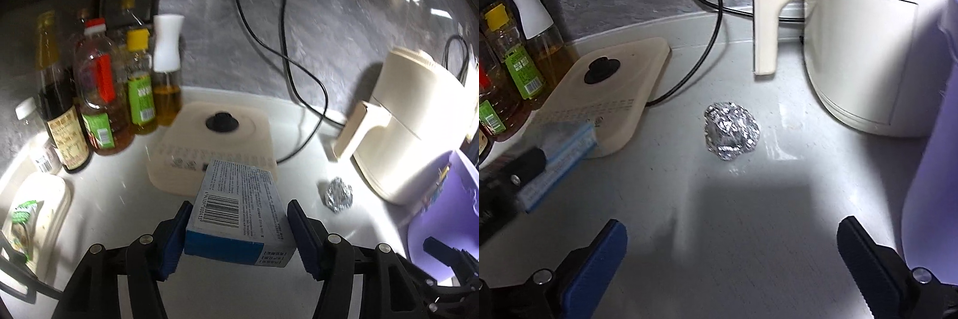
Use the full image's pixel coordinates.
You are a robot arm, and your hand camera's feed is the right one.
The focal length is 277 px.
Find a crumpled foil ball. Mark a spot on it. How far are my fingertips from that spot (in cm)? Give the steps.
Where the fingertips would meet: pixel (733, 218), depth ≈ 12.9 cm
Crumpled foil ball: pixel (731, 130), depth ≈ 23.1 cm
Ahead = object depth - fingertip depth = 23.1 - 12.9 = 10.2 cm
Right of the fingertips ≈ -0.1 cm
Down from the fingertips ≈ -4.6 cm
Total distance = sqrt(ahead^2 + right^2 + down^2) = sqrt(10.2^2 + (-0.1)^2 + (-4.6)^2) = 11.2 cm
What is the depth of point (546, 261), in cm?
19.4
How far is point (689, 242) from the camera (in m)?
0.20
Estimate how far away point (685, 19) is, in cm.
37.9
